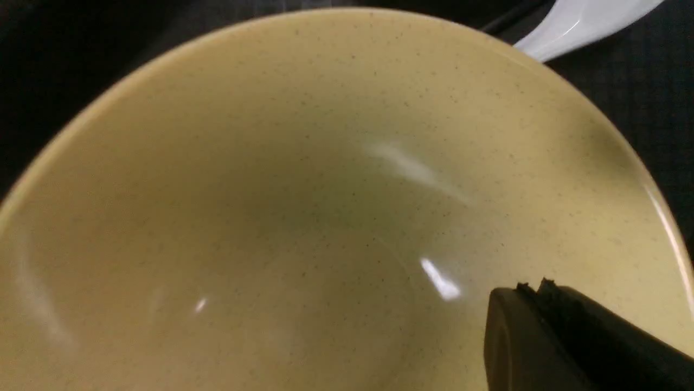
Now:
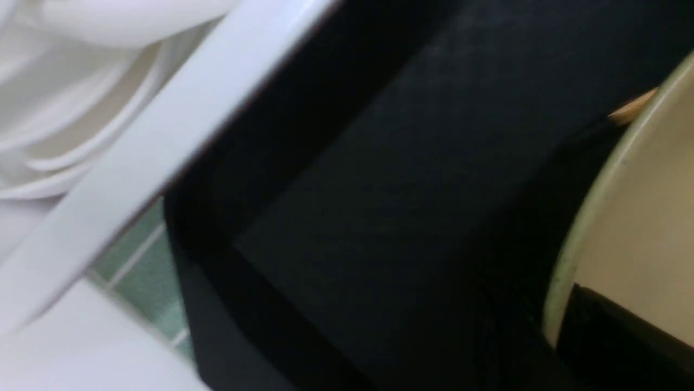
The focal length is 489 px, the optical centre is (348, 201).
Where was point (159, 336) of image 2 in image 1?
out of view
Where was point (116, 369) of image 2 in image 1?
out of view
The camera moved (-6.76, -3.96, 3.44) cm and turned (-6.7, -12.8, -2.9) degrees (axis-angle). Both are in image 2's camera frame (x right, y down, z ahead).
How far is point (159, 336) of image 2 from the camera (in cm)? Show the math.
Same point in image 1: out of view, so can't triangulate
Estimated depth ≈ 20.6 cm
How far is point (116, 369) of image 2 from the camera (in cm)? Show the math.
Same point in image 1: out of view, so can't triangulate
Estimated depth ≈ 20.6 cm
